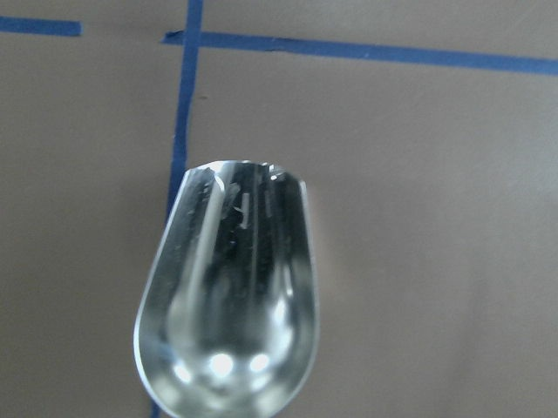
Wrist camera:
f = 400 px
the surface at (409, 141) → the surface at (207, 167) length: 5.2 inches.
spatial distance the surface at (470, 106) to the surface at (464, 43): 1.7 inches.
the surface at (365, 231) camera range: 10.4 inches.
camera-to-surface at (207, 167) distance: 10.3 inches.
Distance (the surface at (41, 30), the surface at (377, 260)): 10.5 inches.
camera depth of the surface at (464, 43): 10.5 inches.
